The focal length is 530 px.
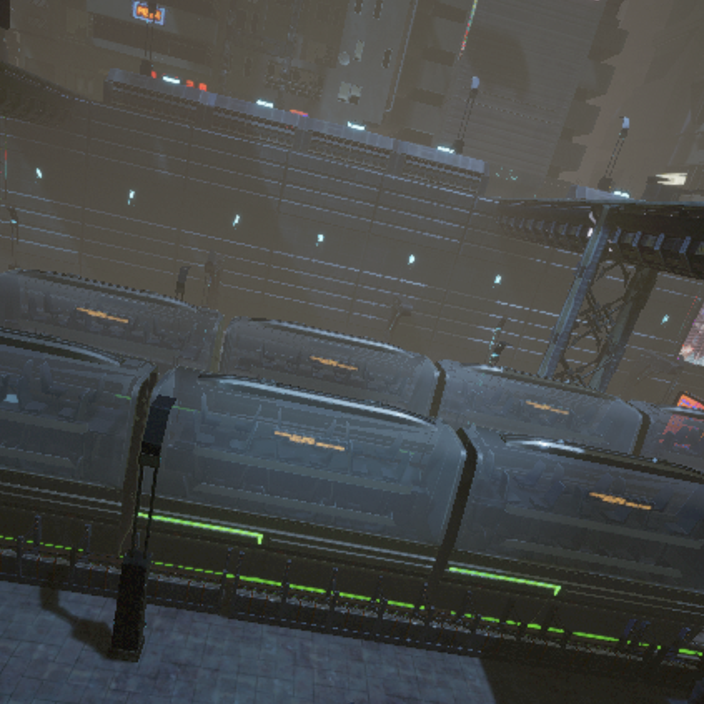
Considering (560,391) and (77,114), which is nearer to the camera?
(77,114)

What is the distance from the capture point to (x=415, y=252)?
3612 centimetres

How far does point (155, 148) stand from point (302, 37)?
18.9m

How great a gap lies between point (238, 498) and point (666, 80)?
74446mm

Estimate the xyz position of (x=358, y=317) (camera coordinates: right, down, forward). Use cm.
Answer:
(33, -224, 3677)

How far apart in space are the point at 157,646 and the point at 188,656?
74cm

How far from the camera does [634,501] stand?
46.4ft

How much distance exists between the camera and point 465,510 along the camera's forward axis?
13.7 meters

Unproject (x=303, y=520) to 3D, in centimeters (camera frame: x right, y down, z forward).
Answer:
(-128, 438, 1339)

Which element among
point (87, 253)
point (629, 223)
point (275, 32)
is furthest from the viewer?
point (275, 32)

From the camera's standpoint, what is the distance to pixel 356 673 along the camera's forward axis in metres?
11.7

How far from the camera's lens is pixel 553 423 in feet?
69.4

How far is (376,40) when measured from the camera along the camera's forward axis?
4390 centimetres

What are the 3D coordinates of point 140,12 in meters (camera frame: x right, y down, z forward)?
(-15.12, -23.83, 39.21)

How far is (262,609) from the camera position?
12.3 m

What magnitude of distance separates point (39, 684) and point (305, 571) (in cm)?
658

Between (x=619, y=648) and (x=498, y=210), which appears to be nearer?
(x=619, y=648)

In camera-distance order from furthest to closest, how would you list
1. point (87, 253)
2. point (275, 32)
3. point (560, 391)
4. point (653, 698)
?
1. point (275, 32)
2. point (560, 391)
3. point (87, 253)
4. point (653, 698)

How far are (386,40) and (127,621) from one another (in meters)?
45.3

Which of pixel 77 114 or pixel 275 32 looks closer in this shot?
pixel 77 114

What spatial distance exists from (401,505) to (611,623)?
6.73 metres

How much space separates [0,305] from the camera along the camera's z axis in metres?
18.7

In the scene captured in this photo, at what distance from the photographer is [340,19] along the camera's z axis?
4729 cm
